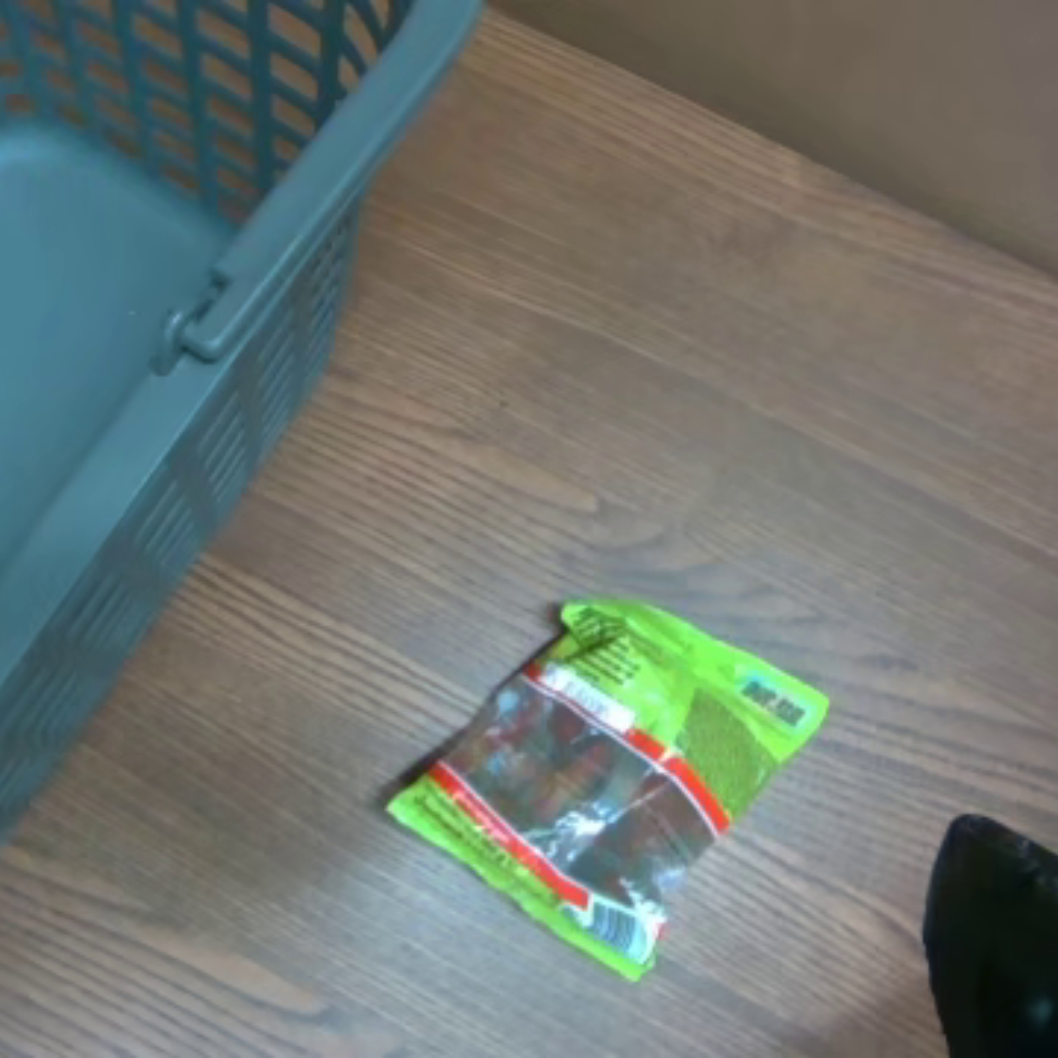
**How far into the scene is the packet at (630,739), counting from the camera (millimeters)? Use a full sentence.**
The distance from the camera to the packet at (630,739) is 443 mm.

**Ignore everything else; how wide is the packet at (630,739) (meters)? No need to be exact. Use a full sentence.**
The width across the packet at (630,739) works out to 0.12 m.

